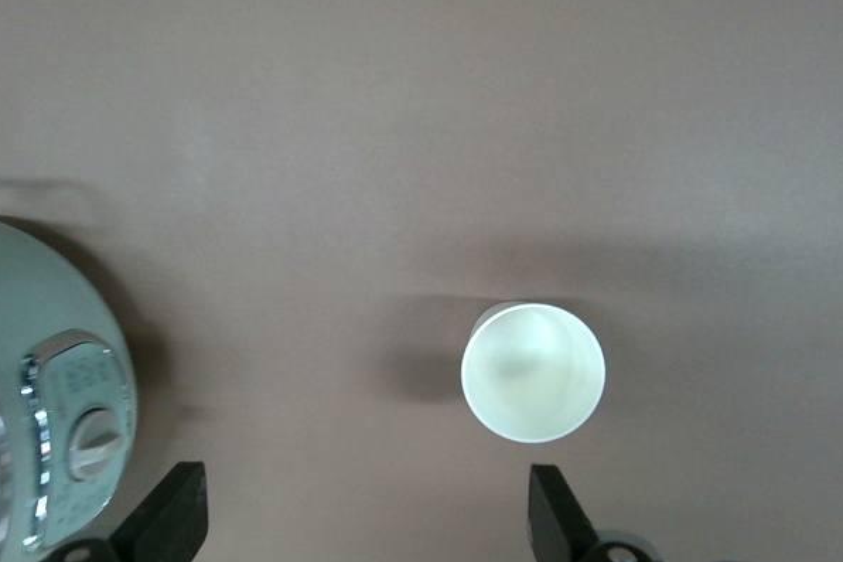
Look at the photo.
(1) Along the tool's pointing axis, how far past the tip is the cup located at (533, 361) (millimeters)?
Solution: about 206 mm
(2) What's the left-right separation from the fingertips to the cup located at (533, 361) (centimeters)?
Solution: right: 10 cm
